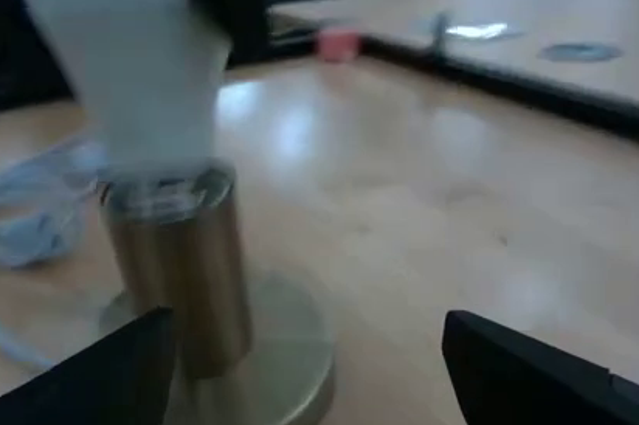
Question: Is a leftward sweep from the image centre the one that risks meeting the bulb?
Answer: yes

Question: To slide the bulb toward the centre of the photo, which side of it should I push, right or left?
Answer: left

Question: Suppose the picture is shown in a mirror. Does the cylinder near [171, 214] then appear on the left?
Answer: no

